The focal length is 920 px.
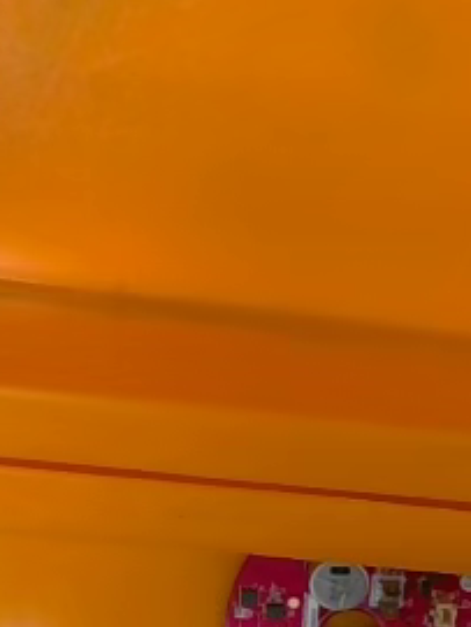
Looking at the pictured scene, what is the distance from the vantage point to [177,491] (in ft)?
0.600

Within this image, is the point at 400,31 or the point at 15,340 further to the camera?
the point at 400,31

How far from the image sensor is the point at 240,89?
0.747ft

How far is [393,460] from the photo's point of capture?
0.610ft

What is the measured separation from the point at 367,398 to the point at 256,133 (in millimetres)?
74

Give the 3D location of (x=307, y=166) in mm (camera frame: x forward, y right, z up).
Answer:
(234, 18, 36)

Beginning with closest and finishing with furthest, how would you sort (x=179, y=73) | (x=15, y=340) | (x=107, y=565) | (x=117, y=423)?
1. (x=117, y=423)
2. (x=15, y=340)
3. (x=179, y=73)
4. (x=107, y=565)

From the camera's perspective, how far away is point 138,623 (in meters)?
0.263

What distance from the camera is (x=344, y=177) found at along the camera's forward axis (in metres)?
0.235

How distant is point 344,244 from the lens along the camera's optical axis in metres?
0.240

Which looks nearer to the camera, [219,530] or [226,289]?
[219,530]

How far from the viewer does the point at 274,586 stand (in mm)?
258

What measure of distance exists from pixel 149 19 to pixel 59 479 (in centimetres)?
11.1

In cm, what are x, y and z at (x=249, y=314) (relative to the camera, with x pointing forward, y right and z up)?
(24.0, 0.4, -0.1)

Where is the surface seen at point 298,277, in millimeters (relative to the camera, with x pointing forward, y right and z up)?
(241, 16, 9)

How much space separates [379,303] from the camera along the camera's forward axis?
244 mm

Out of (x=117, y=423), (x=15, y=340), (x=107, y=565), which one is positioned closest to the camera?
(x=117, y=423)

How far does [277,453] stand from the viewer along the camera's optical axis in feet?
0.601

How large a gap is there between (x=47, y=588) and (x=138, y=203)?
114mm

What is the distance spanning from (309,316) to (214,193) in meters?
0.041

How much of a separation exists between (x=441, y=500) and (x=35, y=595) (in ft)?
0.424

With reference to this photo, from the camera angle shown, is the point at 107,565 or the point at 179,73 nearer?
the point at 179,73

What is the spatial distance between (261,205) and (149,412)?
0.077m
